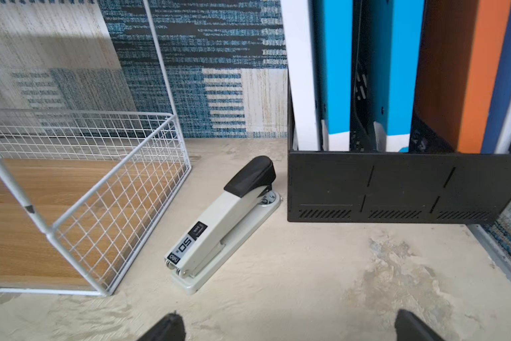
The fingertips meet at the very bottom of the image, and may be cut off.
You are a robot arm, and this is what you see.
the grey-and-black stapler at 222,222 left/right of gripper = left
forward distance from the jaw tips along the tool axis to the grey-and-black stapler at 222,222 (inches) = 5.0
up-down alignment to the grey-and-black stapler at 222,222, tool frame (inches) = down: 1.2
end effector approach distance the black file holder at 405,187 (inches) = 6.5
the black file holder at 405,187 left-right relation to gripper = right
